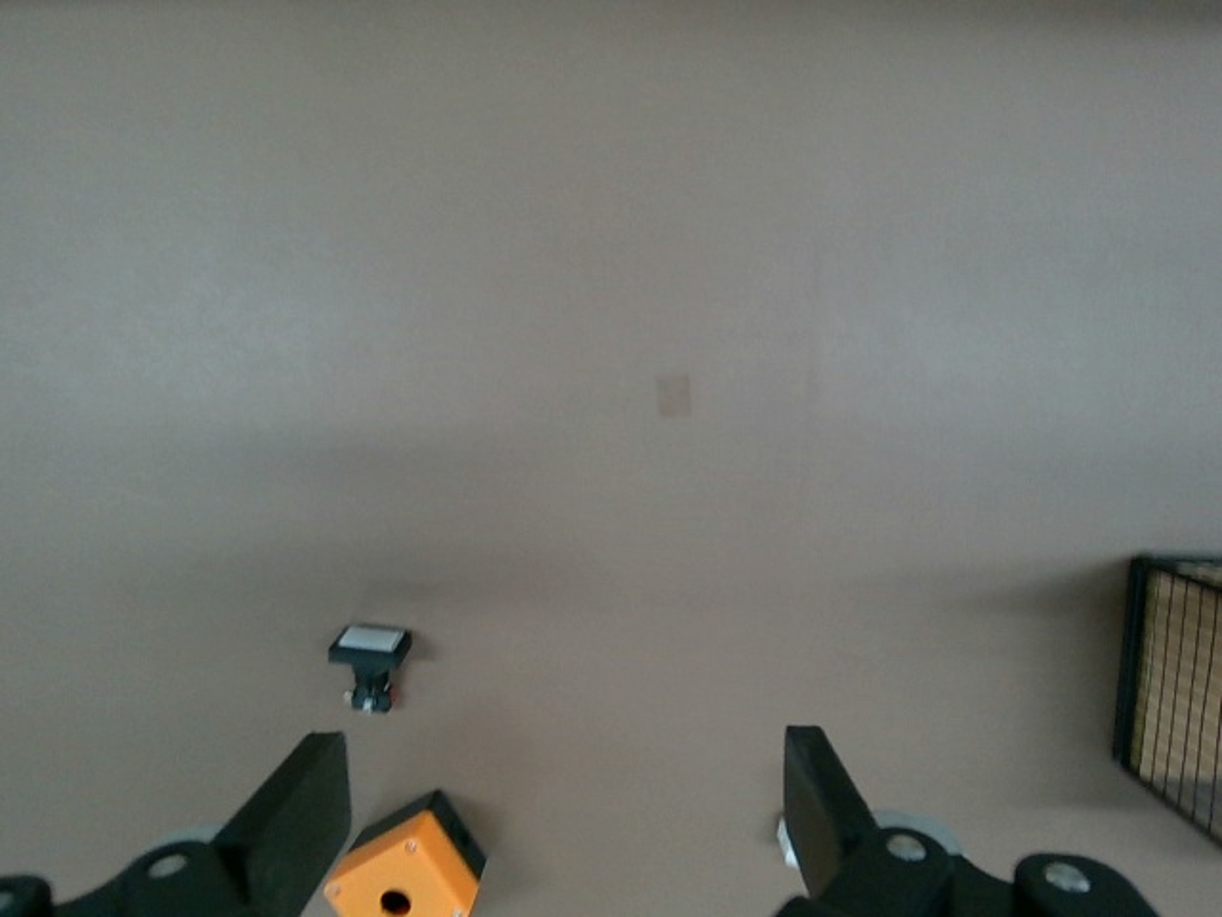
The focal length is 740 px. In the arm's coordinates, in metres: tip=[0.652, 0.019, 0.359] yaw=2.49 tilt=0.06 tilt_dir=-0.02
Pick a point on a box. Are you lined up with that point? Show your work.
Box: at (403, 885)
Spot straight below the gripper: (627, 491)
Gap right in the picture ≈ -0.156 m
Gap up in the picture ≈ -0.259 m
Picture right, in the arm's axes = (cos(yaw), sin(yaw)) = (cos(2.49), sin(2.49)) = (-0.795, 0.606)
Picture up, in the arm's axes = (-sin(yaw), cos(yaw)) = (-0.606, -0.795)
Move = gap right × picture right + gap up × picture up = -0.156 × (-0.795, 0.606) + (-0.259) × (-0.606, -0.795) = (0.281, 0.111) m
New position = tip + move = (0.652, 0.019) + (0.281, 0.111) = (0.933, 0.130) m
Distance to move = √(0.281² + 0.111²) = 0.302 m
Lined up (within 0.02 m)? 0.302 ≥ 0.02, so no
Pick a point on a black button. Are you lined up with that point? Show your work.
Black button: at (373, 656)
Spot straight below the gripper: (627, 491)
Gap right in the picture ≈ -0.180 m
Gap up in the picture ≈ -0.109 m
Picture right, in the arm's axes = (cos(yaw), sin(yaw)) = (cos(2.49), sin(2.49)) = (-0.795, 0.606)
Picture up, in the arm's axes = (-sin(yaw), cos(yaw)) = (-0.606, -0.795)
Move = gap right × picture right + gap up × picture up = -0.180 × (-0.795, 0.606) + (-0.109) × (-0.606, -0.795) = (0.209, -0.022) m
New position = tip + move = (0.652, 0.019) + (0.209, -0.022) = (0.861, -0.003) m
Distance to move = √(0.209² + (-0.022)²) = 0.210 m
Lined up (within 0.02 m)? 0.210 ≥ 0.02, so no
